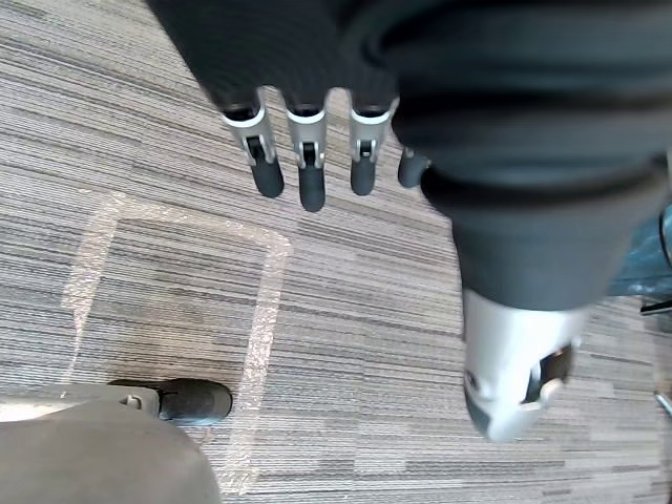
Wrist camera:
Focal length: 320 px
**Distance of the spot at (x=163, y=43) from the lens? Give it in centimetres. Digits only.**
60.2

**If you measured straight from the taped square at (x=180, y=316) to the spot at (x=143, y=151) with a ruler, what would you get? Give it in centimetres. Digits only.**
29.5

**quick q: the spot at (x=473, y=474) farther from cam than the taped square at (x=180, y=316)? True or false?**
true

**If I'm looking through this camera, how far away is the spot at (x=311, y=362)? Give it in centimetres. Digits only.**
59.3

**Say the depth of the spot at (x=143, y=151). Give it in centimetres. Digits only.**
55.6

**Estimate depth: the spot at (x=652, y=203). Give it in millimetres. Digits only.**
40

